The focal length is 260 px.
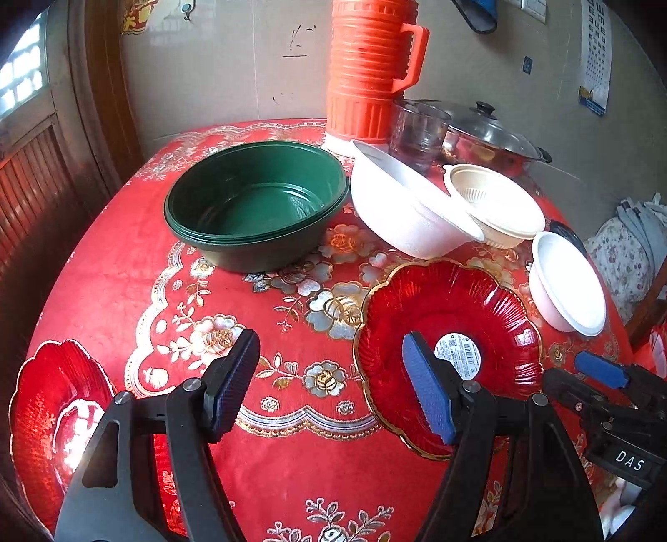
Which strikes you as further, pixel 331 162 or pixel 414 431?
pixel 331 162

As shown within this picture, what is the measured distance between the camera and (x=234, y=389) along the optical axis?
3.18 inches

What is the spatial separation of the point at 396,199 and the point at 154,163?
0.479 meters

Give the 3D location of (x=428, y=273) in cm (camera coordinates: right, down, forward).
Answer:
(8.4, 0.0, 20.9)

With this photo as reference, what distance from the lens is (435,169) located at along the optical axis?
375mm

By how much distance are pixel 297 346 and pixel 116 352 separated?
6.70 inches

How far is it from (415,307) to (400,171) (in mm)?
159

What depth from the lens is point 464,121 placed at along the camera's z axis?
41.2 cm

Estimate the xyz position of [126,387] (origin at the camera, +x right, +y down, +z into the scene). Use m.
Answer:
(-0.168, 0.094, 0.145)

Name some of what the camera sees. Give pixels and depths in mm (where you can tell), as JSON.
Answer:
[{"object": "red scalloped plate", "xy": [492, 317], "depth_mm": 191}, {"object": "green bowl", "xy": [254, 204], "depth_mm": 282}, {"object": "orange thermos", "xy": [367, 71], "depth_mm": 270}, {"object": "glass", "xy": [419, 134]}, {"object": "cream bowl", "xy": [496, 204], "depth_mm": 315}, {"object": "large white bowl", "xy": [400, 209], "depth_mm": 171}]

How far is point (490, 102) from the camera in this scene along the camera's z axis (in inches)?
17.12

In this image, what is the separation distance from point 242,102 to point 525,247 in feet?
2.035

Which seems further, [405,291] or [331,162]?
[331,162]

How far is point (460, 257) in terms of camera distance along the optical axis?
0.825 feet

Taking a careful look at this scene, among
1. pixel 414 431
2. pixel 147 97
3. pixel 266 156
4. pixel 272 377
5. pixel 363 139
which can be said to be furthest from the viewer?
pixel 147 97

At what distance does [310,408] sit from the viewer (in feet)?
0.512

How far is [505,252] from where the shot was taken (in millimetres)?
261

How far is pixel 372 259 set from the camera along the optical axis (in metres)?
0.241
